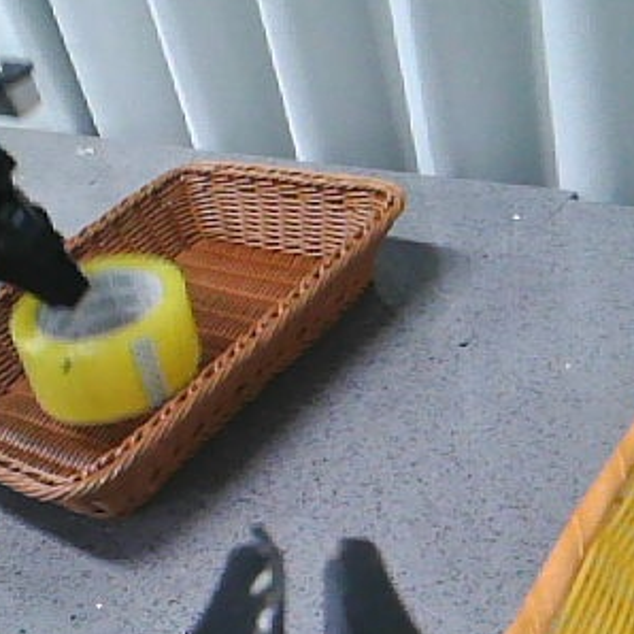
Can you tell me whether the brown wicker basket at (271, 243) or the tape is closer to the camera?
tape
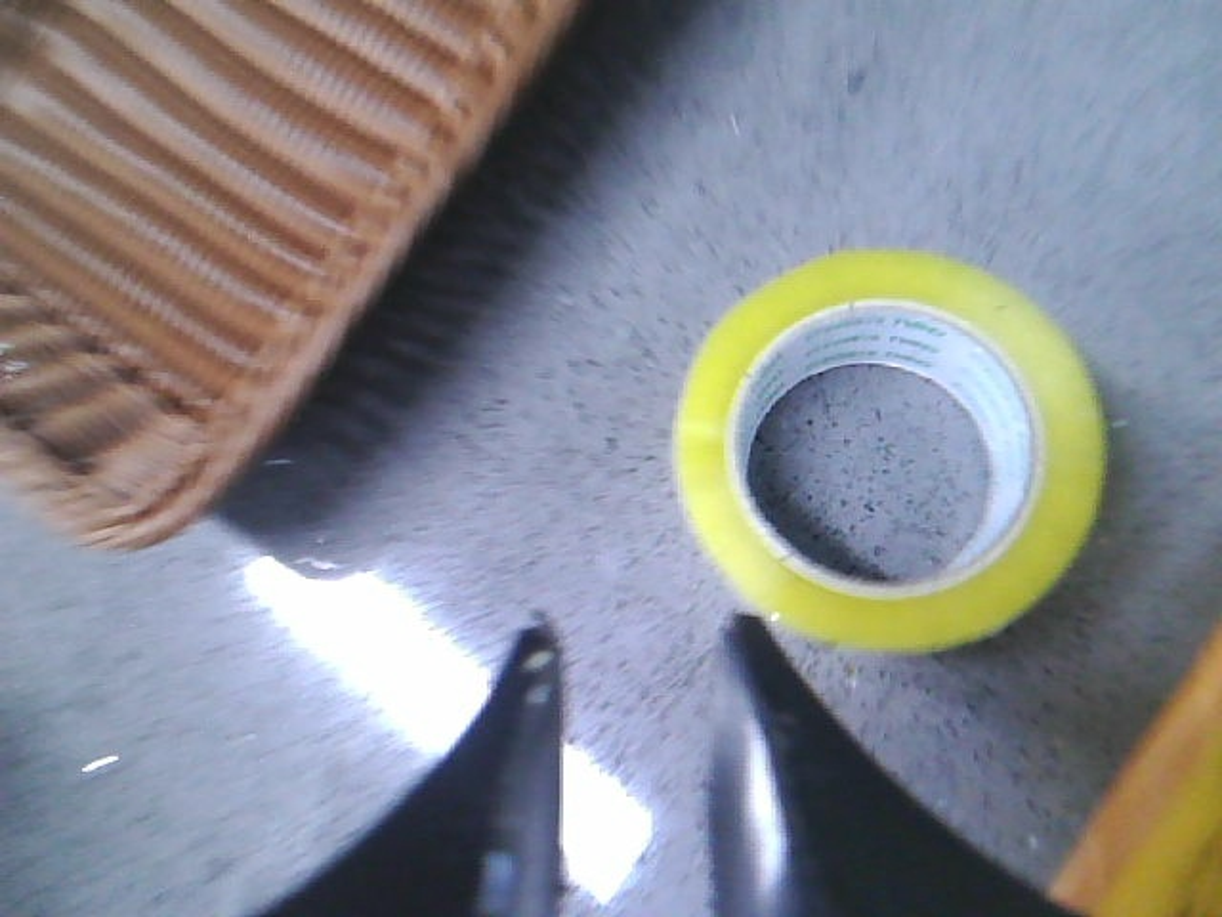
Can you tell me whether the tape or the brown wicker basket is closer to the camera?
tape
